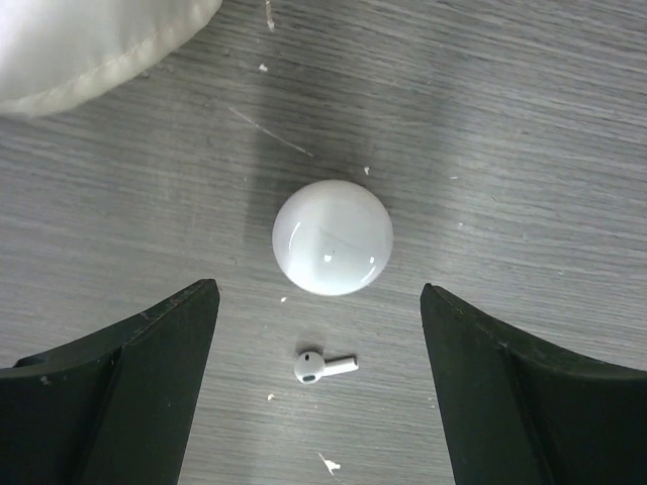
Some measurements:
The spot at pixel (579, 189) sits 168 mm from the camera.
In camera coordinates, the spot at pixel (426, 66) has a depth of 145 mm.
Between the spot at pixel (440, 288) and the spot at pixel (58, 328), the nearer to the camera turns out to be the spot at pixel (440, 288).
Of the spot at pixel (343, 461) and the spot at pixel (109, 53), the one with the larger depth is the spot at pixel (343, 461).
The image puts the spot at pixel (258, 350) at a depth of 204 mm.
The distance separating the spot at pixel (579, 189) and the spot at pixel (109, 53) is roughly 179 mm.
